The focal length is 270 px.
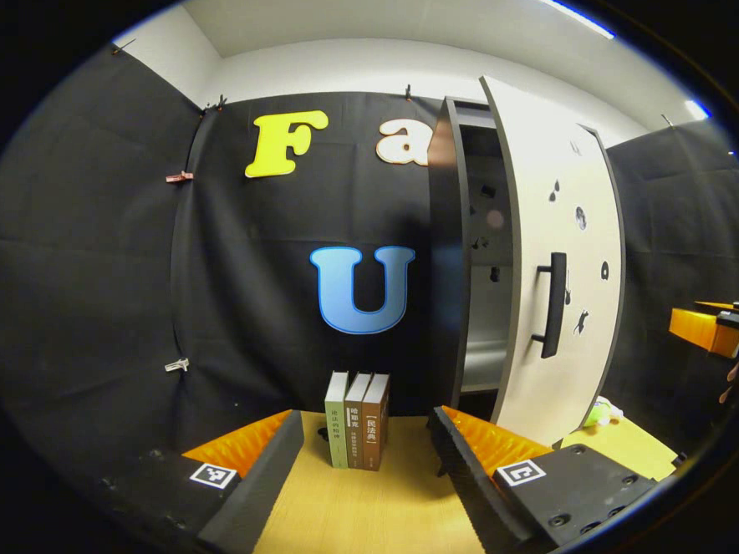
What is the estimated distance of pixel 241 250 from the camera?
2.617 ft

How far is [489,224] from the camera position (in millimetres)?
732

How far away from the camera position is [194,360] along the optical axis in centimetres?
74.6

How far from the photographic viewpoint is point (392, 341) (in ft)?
2.829

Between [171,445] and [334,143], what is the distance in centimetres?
133.2

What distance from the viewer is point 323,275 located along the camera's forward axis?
841mm

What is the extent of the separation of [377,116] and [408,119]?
11.8cm

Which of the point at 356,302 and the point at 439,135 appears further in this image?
the point at 356,302

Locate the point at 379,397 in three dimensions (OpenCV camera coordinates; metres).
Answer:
(0.022, 0.294, 0.522)

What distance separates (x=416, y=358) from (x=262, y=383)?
0.549 metres

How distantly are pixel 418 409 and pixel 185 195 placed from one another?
122.6cm

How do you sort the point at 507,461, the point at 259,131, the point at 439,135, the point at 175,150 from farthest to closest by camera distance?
the point at 259,131 → the point at 175,150 → the point at 439,135 → the point at 507,461

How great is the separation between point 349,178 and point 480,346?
0.724 metres

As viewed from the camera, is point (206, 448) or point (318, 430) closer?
point (206, 448)

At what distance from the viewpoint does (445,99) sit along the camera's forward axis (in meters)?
0.410

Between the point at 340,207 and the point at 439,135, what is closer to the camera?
the point at 439,135

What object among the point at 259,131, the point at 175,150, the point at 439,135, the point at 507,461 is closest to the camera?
the point at 507,461

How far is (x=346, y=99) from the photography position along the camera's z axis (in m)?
0.823

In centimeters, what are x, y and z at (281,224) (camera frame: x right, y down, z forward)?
(-28.6, -19.6, 82.1)

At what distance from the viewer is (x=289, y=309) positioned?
834 millimetres

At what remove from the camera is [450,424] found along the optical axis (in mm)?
118

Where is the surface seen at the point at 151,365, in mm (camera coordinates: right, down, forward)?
(-668, 302, 570)

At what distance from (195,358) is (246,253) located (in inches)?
18.09
